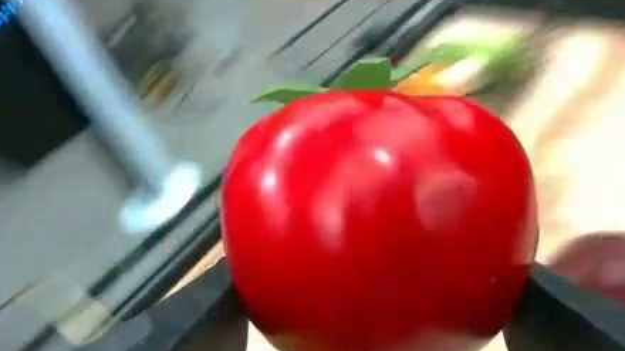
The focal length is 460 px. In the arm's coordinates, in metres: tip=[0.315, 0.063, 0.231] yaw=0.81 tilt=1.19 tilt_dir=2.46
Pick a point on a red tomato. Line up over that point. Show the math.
Red tomato: at (381, 230)
Where the gripper would land: (376, 274)
Error right in the picture ≈ 0.004 m
Error up in the picture ≈ -0.021 m (measured in the arm's xy plane; from this camera angle, the point appears above the landing spot)
Picture right, in the arm's axes = (cos(yaw), sin(yaw)) = (cos(0.81), sin(0.81)) = (0.689, 0.724)
Picture up, in the arm's axes = (-sin(yaw), cos(yaw)) = (-0.724, 0.689)
Move = error right × picture right + error up × picture up = 0.004 × (0.689, 0.724) + (-0.021) × (-0.724, 0.689) = (0.018, -0.012) m
Goal = tip + move = (0.315, 0.063) + (0.018, -0.012) = (0.333, 0.051) m
Length of the move = √(0.018² + (-0.012)²) = 0.022 m
Lined up already (within 0.02 m)? 0.022 ≥ 0.02, so no
